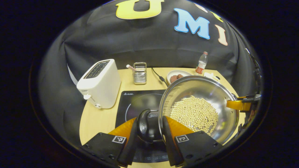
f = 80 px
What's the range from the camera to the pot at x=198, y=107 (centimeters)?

21.1 cm

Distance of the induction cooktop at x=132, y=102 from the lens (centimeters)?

29.1 cm

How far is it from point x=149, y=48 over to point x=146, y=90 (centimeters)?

33.9 cm

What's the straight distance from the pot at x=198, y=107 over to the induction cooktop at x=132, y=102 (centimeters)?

25.5 cm

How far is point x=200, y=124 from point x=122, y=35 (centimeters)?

64.4 cm

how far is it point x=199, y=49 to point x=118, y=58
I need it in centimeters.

66.1 cm

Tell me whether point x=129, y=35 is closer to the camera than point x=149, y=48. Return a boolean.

True

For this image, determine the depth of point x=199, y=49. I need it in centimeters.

45.3 cm

